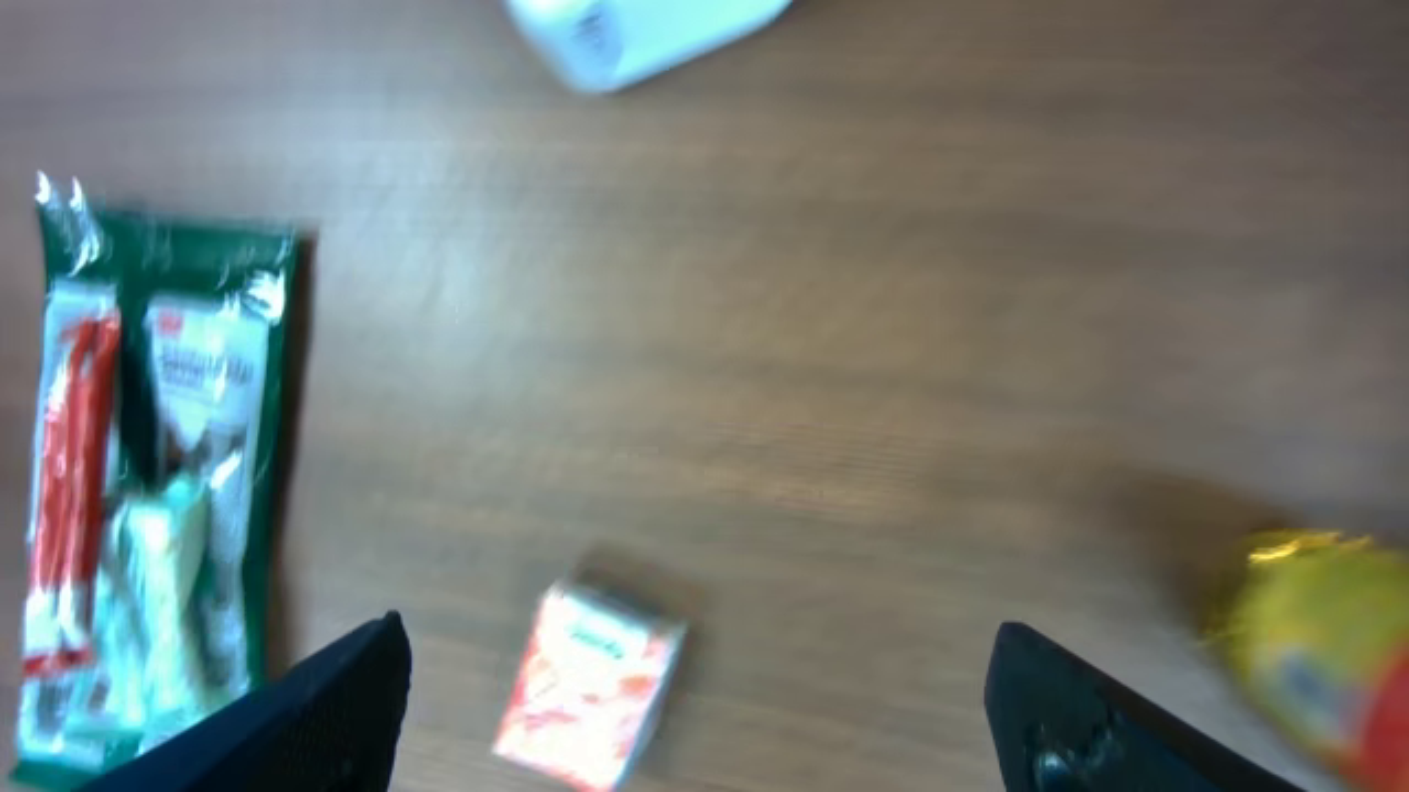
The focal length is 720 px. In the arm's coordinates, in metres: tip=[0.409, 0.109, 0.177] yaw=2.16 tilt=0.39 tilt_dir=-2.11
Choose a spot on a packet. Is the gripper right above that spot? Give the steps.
Packet: pixel (144, 639)
Going straight down, the gripper lands at: (783, 447)
Error right in the picture ≈ -0.268 m
Error up in the picture ≈ -0.088 m
Picture right, in the arm's axes = (cos(yaw), sin(yaw)) = (cos(2.16), sin(2.16)) = (-0.556, 0.831)
Picture up, in the arm's axes = (-sin(yaw), cos(yaw)) = (-0.831, -0.556)
Move = error right × picture right + error up × picture up = -0.268 × (-0.556, 0.831) + (-0.088) × (-0.831, -0.556) = (0.222, -0.174) m
Target = tip + move = (0.409, 0.109) + (0.222, -0.174) = (0.631, -0.065) m
Distance to move = √(0.222² + (-0.174)²) = 0.282 m
Lined up (within 0.02 m)? 0.282 ≥ 0.02, so no
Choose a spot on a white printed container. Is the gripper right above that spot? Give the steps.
White printed container: pixel (608, 42)
Going straight down, the gripper lands at: (783, 447)
Error right in the picture ≈ -0.062 m
Error up in the picture ≈ 0.147 m
Picture right, in the arm's axes = (cos(yaw), sin(yaw)) = (cos(2.16), sin(2.16)) = (-0.556, 0.831)
Picture up, in the arm's axes = (-sin(yaw), cos(yaw)) = (-0.831, -0.556)
Move = error right × picture right + error up × picture up = -0.062 × (-0.556, 0.831) + 0.147 × (-0.831, -0.556) = (-0.088, -0.133) m
Target = tip + move = (0.409, 0.109) + (-0.088, -0.133) = (0.321, -0.024) m
Distance to move = √((-0.088)² + (-0.133)²) = 0.159 m
Lined up (within 0.02 m)? 0.159 ≥ 0.02, so no
